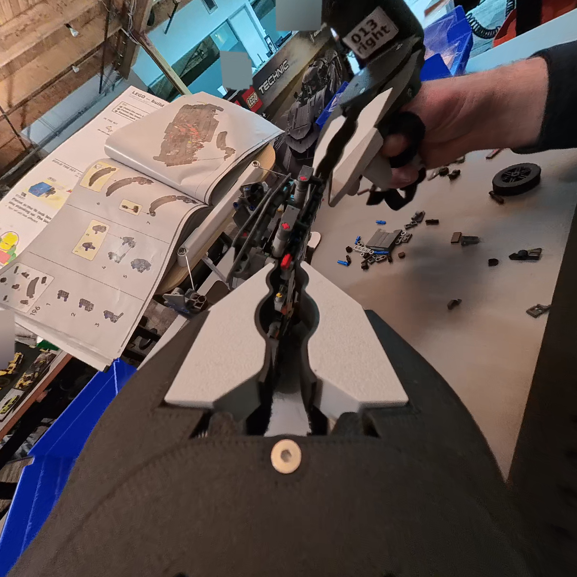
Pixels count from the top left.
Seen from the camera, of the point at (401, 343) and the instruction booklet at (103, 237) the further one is the instruction booklet at (103, 237).
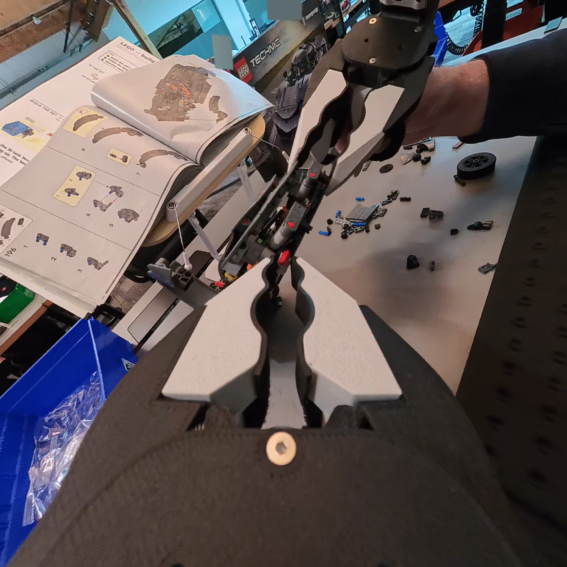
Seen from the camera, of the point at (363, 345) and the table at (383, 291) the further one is the table at (383, 291).
